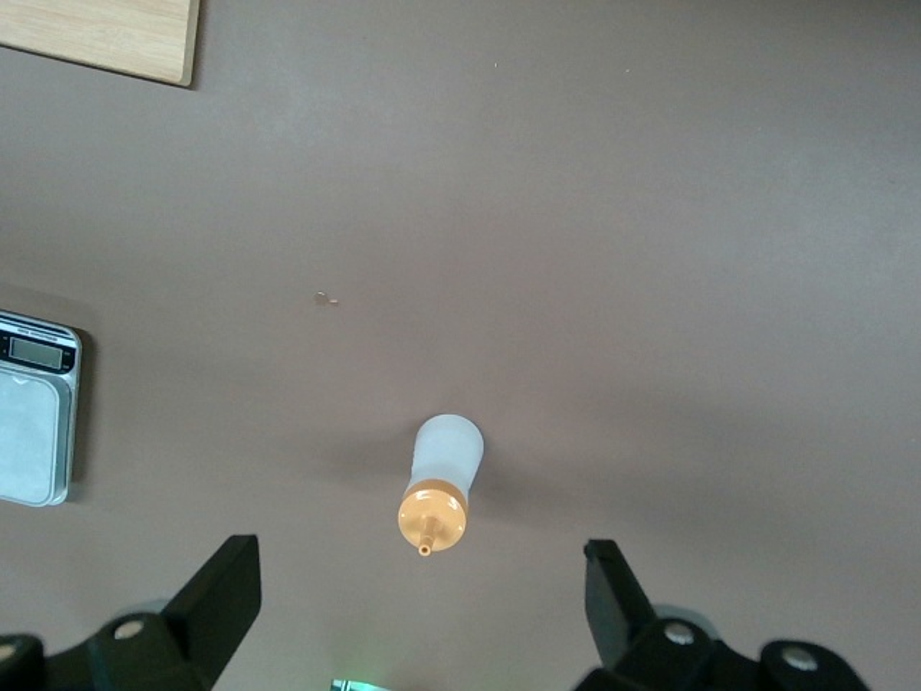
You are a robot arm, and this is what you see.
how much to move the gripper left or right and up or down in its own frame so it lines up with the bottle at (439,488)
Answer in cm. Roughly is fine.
Left by 1cm; down by 8cm
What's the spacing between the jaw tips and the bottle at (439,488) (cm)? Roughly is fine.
About 27cm
